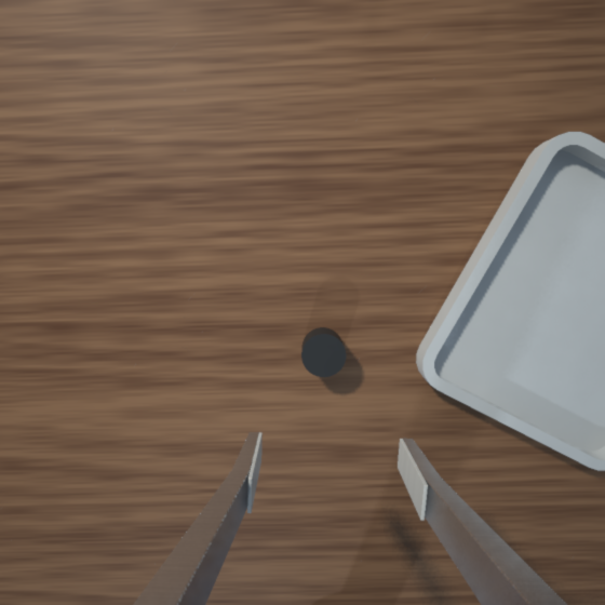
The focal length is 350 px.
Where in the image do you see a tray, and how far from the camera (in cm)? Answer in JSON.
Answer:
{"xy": [534, 307], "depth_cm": 24.9}

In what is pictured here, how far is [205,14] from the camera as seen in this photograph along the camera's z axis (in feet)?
0.754

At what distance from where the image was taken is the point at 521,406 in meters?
0.259

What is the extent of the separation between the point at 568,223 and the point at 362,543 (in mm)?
284

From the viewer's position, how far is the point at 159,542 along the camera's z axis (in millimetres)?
281

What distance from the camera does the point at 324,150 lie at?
0.787ft

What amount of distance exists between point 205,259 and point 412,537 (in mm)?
268

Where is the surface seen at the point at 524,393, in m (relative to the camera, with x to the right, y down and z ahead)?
(0.163, 0.067, 0.257)

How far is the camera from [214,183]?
244 millimetres

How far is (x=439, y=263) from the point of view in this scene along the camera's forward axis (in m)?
0.249

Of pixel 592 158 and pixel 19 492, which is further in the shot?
pixel 19 492

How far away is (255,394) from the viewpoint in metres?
0.264

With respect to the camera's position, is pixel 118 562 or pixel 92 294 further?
pixel 118 562

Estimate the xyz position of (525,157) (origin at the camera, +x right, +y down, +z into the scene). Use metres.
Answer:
(0.152, -0.099, 0.238)

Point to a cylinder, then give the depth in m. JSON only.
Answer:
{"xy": [323, 352], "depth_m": 0.236}

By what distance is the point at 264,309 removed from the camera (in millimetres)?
255

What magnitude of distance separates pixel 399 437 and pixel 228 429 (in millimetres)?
130

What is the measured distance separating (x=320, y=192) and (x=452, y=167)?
0.301ft
